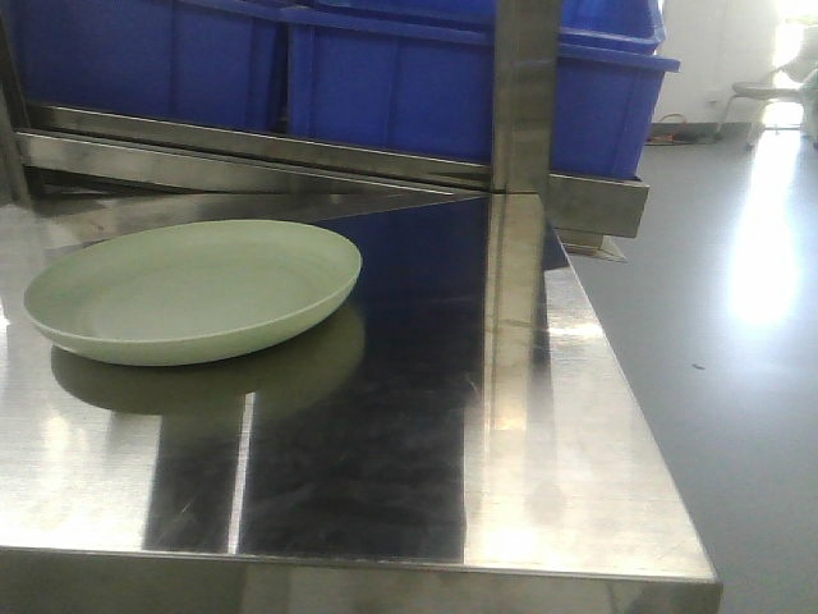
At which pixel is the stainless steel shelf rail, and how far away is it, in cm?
(79, 177), 84.2 cm
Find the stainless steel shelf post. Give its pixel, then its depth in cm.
(527, 33), 67.2 cm
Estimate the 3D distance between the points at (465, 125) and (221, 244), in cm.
38.7
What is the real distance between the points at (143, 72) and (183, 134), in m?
0.133
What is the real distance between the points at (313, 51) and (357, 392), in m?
0.560
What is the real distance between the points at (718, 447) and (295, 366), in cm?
142.6
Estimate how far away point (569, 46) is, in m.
0.750
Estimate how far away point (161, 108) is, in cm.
86.4
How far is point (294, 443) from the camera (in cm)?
31.1
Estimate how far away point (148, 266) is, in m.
0.512
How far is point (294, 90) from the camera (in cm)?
79.8
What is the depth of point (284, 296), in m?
0.462
